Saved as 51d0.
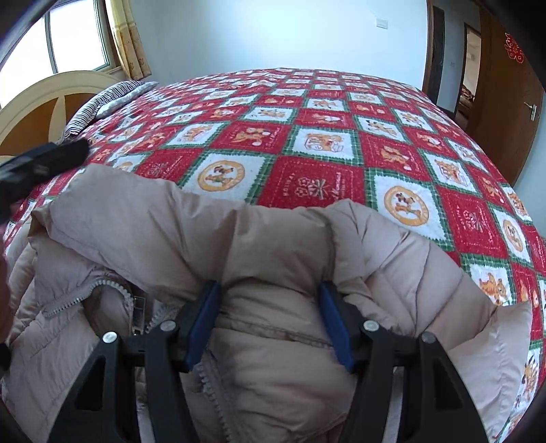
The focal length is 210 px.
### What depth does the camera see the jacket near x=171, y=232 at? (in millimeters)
~113 millimetres.

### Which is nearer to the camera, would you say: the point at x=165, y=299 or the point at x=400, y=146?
The point at x=165, y=299.

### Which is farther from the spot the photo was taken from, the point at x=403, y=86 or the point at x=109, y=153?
The point at x=403, y=86.

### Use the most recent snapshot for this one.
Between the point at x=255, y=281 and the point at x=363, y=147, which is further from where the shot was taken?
The point at x=363, y=147.

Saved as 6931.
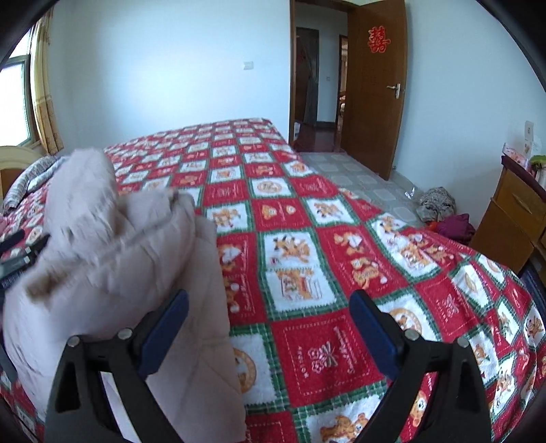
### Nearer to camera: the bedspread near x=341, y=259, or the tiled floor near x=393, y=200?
The bedspread.

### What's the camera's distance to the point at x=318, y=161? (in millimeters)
~2210 millimetres.

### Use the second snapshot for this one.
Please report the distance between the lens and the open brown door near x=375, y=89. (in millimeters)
~1582 millimetres.

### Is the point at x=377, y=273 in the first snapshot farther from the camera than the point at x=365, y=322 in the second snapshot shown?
Yes.

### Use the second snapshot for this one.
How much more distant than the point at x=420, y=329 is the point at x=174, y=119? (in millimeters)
~1484 millimetres.

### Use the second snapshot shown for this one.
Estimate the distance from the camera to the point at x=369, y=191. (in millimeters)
~1699 millimetres.

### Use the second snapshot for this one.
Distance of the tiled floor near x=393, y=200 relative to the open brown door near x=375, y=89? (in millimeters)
~1211 millimetres.

